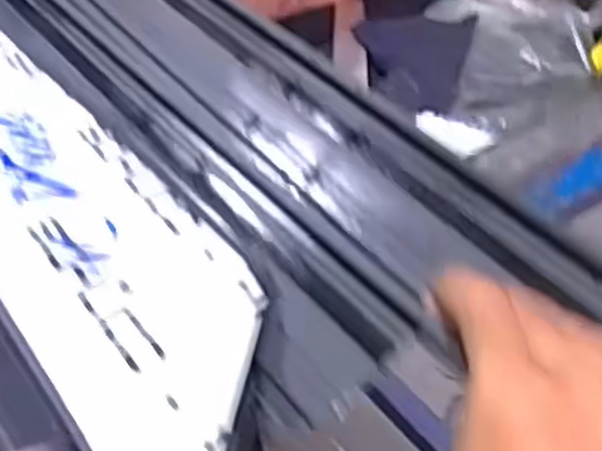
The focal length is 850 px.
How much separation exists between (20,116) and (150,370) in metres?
0.214

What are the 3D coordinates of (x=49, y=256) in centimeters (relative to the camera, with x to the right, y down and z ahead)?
(-10.9, 1.3, 37.2)

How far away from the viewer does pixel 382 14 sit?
0.760 m

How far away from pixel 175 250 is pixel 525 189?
0.784ft

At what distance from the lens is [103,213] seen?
15.49 inches

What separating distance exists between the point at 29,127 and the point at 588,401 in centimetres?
33.6

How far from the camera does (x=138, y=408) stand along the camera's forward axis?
0.302 metres

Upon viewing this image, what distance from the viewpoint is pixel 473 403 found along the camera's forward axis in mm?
238

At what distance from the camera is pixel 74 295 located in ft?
1.151

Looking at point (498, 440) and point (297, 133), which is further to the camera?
point (297, 133)

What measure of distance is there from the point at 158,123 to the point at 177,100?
26 mm

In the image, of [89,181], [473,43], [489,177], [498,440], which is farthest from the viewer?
[473,43]

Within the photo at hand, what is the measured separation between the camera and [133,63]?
1.653 ft

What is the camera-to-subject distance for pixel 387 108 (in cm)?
41.0

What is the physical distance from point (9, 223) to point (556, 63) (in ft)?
1.559

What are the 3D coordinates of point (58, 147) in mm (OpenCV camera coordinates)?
(-124, -40, 439)

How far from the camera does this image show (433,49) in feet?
2.284

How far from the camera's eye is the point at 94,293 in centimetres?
35.2

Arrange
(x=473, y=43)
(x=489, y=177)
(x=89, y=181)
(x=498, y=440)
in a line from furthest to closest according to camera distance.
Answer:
(x=473, y=43)
(x=489, y=177)
(x=89, y=181)
(x=498, y=440)

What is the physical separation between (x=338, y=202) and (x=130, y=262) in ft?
0.332

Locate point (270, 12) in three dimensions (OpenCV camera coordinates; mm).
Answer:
(-27, -193, 766)

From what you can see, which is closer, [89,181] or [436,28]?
[89,181]
